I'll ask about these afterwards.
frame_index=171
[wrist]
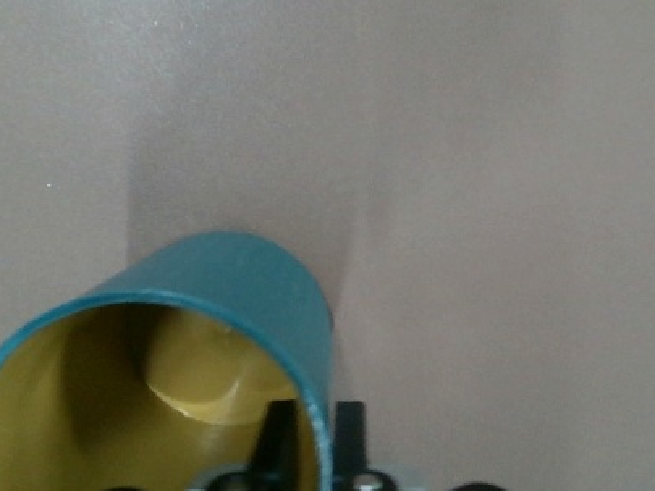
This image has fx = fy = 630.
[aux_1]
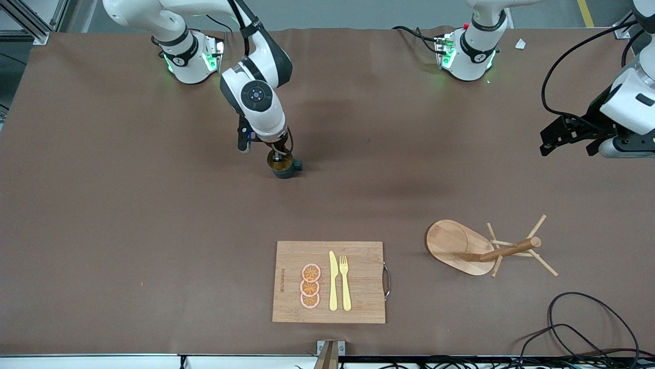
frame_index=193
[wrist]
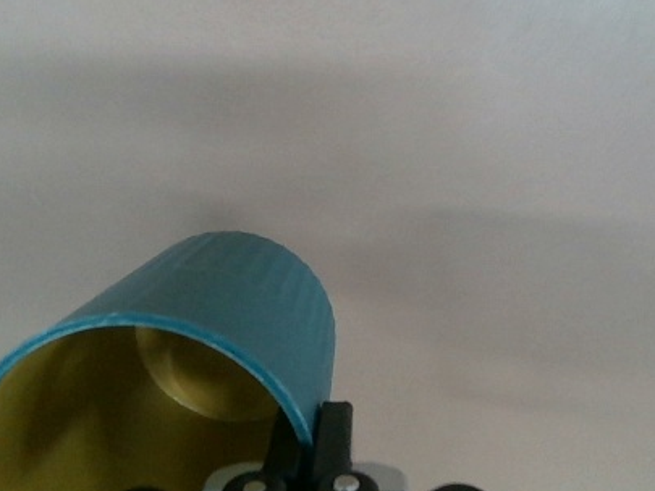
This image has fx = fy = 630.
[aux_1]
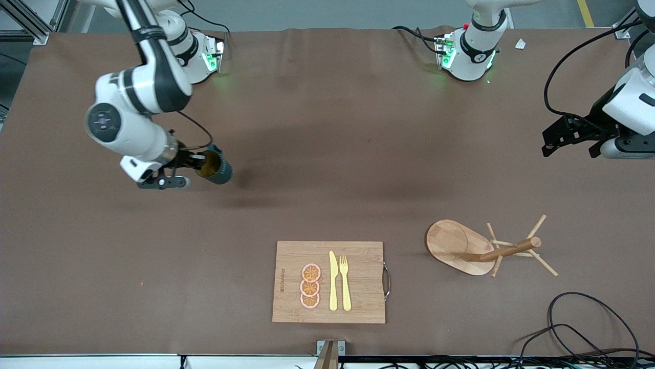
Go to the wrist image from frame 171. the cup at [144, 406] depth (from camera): 8.2in
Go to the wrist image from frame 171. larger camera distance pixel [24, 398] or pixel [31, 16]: pixel [31, 16]
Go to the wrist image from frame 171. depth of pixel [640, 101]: 8.7in
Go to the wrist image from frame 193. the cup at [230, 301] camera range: 5.6in
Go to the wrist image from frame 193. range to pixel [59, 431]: 6.6in
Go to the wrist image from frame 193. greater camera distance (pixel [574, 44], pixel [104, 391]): pixel [574, 44]
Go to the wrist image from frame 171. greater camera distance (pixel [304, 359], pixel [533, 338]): pixel [533, 338]
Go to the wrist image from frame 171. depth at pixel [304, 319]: 6.9in
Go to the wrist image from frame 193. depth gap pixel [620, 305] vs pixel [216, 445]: 4.4in
